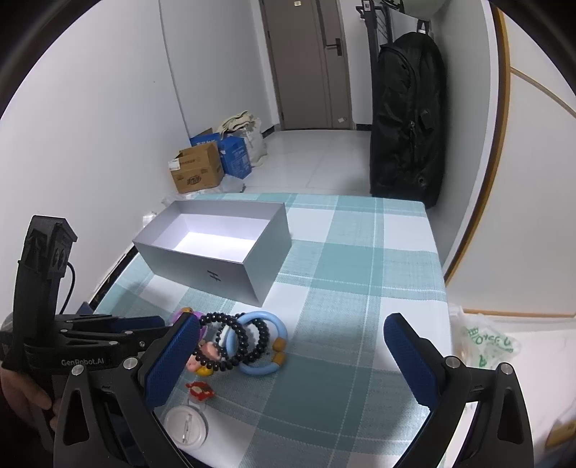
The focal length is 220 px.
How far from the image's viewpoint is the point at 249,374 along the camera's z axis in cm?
15.9

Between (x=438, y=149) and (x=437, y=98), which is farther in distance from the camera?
(x=438, y=149)

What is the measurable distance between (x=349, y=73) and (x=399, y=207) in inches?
88.99

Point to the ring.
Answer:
[264, 343]

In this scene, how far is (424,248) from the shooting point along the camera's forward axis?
239 mm

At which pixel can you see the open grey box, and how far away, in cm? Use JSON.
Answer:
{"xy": [216, 248], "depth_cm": 29.3}

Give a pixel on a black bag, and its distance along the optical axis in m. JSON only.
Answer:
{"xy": [407, 115], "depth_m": 0.319}

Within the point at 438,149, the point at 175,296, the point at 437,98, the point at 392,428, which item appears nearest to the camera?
the point at 392,428

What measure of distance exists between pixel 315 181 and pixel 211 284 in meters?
1.194

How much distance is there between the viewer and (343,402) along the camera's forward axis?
5.41 inches

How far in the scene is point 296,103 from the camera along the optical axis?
82.86 inches

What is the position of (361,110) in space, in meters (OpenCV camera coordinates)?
(0.732, -1.496, 1.954)

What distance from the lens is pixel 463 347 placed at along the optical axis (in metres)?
0.386

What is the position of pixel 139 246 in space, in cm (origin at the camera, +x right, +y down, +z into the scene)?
(-19.4, -0.4, 23.1)

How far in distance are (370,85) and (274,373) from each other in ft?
8.195

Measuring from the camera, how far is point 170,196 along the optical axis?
1.134 metres

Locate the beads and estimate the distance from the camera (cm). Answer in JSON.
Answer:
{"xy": [241, 333], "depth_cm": 16.9}

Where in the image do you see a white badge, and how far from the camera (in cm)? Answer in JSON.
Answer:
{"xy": [187, 424], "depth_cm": 12.7}

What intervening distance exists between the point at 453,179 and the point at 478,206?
0.100 metres

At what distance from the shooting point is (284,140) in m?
2.041

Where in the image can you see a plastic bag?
[485,342]

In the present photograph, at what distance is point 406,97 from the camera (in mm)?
291
